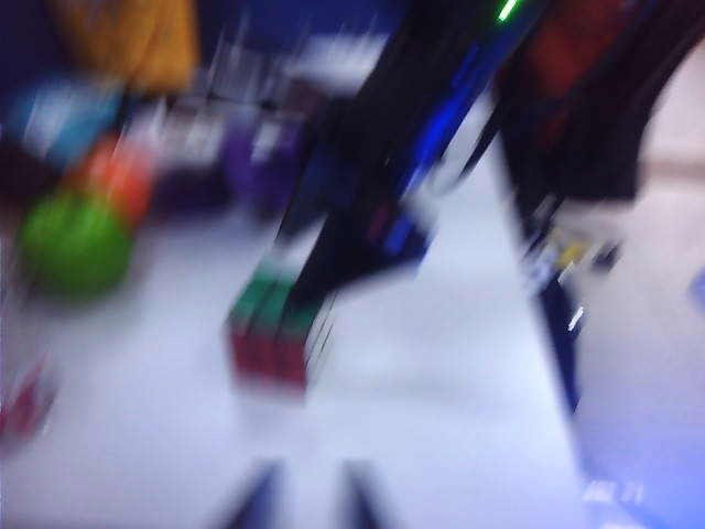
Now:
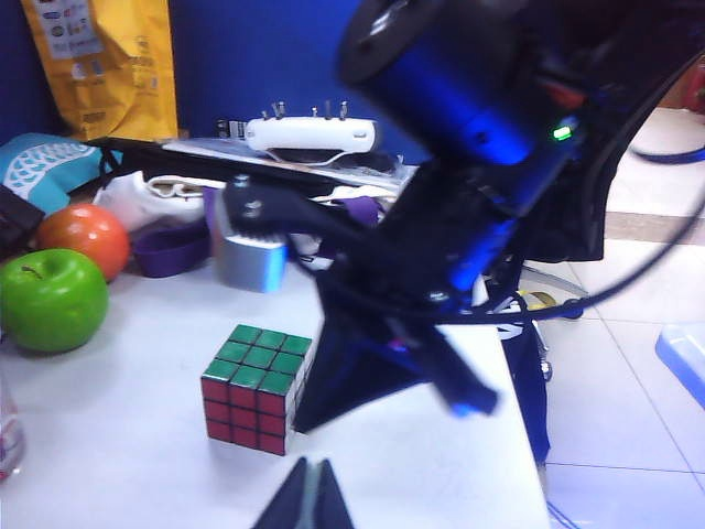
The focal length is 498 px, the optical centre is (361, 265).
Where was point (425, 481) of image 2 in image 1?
[451, 412]
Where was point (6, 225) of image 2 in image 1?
[32, 170]
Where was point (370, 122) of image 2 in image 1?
hidden
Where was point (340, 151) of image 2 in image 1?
hidden
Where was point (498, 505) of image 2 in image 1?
[525, 435]
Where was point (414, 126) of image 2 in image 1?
moved
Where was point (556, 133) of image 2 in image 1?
moved
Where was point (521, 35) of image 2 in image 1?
moved
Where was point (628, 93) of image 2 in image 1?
moved
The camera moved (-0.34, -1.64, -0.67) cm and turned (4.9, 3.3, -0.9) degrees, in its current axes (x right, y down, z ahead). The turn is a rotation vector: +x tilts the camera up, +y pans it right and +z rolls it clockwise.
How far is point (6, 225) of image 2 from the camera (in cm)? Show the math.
Same point in image 1: (32, 170)
Lens distortion: small
With the camera's turn undone = (32, 170) rotated by (-4.9, -3.3, 0.9) degrees = (-5, 205)
Disparity in y = 205 − 225 = -20 px
Pixels from centre = 205 − 265 = -60 px
Depth = (focal length × move down − pixels from centre × move ahead) ÷ disparity = (498 × (-1.64) − (-60) × (-0.67)) ÷ (-20) = (-816.72 − 40.2) ÷ (-20) = -856.92 ÷ (-20) = 42.8 cm
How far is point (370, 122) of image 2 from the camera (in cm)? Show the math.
Same point in image 1: hidden, so can't triangulate
Depth ≈ 64.2 cm
